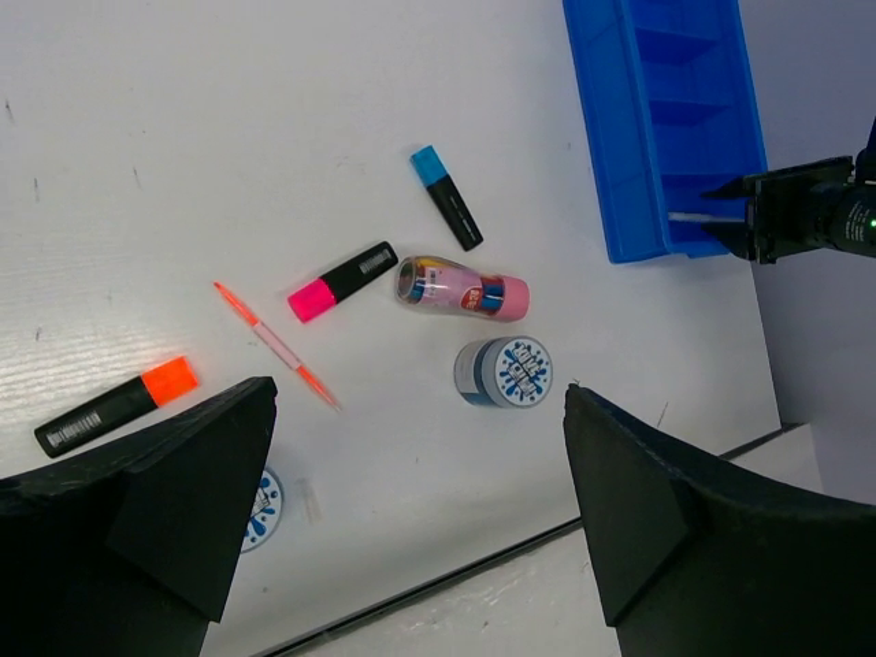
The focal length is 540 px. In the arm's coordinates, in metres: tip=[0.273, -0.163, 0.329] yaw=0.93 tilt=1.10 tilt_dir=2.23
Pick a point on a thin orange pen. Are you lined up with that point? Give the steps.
Thin orange pen: at (256, 325)
Going straight down, the gripper lands at: (246, 404)
Error right in the picture ≈ 0.004 m
Error up in the picture ≈ 0.064 m
Picture right, in the arm's axes = (cos(yaw), sin(yaw)) = (cos(0.93), sin(0.93)) = (0.598, 0.802)
Picture up, in the arm's axes = (-sin(yaw), cos(yaw)) = (-0.802, 0.598)
Move = error right * picture right + error up * picture up = 0.004 * (0.598, 0.802) + 0.064 * (-0.802, 0.598) = (-0.049, 0.041) m
New position = tip + move = (0.273, -0.163) + (-0.049, 0.041) = (0.224, -0.122) m
Distance to move = sqrt((-0.049)^2 + 0.041^2) = 0.064 m
Lined up (within 0.02 m)? 0.064 >= 0.02, so no
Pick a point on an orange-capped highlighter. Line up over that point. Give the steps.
Orange-capped highlighter: at (171, 379)
Going straight down, the gripper lands at: (246, 404)
Error right in the picture ≈ -0.055 m
Error up in the picture ≈ 0.017 m
Picture right, in the arm's axes = (cos(yaw), sin(yaw)) = (cos(0.93), sin(0.93)) = (0.598, 0.802)
Picture up, in the arm's axes = (-sin(yaw), cos(yaw)) = (-0.802, 0.598)
Move = error right * picture right + error up * picture up = -0.055 * (0.598, 0.802) + 0.017 * (-0.802, 0.598) = (-0.047, -0.034) m
New position = tip + move = (0.273, -0.163) + (-0.047, -0.034) = (0.226, -0.197) m
Distance to move = sqrt((-0.047)^2 + (-0.034)^2) = 0.058 m
Lined up already (within 0.02 m)? 0.058 >= 0.02, so no
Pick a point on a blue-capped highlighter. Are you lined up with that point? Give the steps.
Blue-capped highlighter: at (433, 174)
Going straight down, the gripper lands at: (246, 404)
Error right in the picture ≈ 0.152 m
Error up in the picture ≈ 0.217 m
Picture right, in the arm's axes = (cos(yaw), sin(yaw)) = (cos(0.93), sin(0.93)) = (0.598, 0.802)
Picture up, in the arm's axes = (-sin(yaw), cos(yaw)) = (-0.802, 0.598)
Move = error right * picture right + error up * picture up = 0.152 * (0.598, 0.802) + 0.217 * (-0.802, 0.598) = (-0.083, 0.252) m
New position = tip + move = (0.273, -0.163) + (-0.083, 0.252) = (0.190, 0.089) m
Distance to move = sqrt((-0.083)^2 + 0.252^2) = 0.265 m
Lined up (within 0.02 m)? 0.265 >= 0.02, so no
